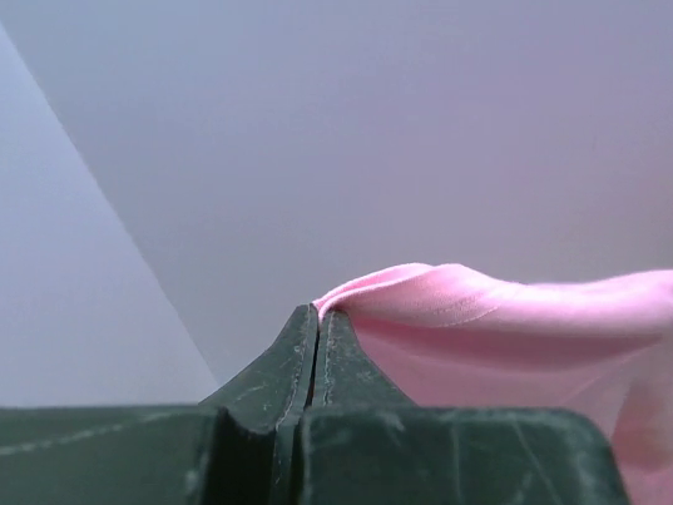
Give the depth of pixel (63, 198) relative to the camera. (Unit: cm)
53.2 cm
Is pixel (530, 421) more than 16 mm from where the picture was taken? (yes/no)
yes
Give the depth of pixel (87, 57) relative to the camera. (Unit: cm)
54.0 cm
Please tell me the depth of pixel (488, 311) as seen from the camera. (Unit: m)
0.148 m
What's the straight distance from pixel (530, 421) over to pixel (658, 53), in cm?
75.1 cm
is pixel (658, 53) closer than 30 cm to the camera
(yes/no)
no
